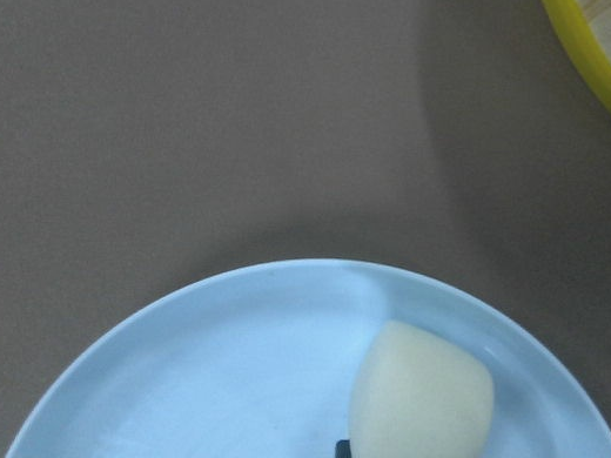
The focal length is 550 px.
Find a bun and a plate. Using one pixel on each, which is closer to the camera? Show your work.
Bun: at (422, 392), depth ≈ 13.3 cm
Plate: at (221, 363), depth ≈ 16.4 cm
Compare the depths: 13.3 < 16.4
Closer: bun
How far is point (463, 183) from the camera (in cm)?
17.4
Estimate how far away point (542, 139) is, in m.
0.175
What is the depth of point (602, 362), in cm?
17.3
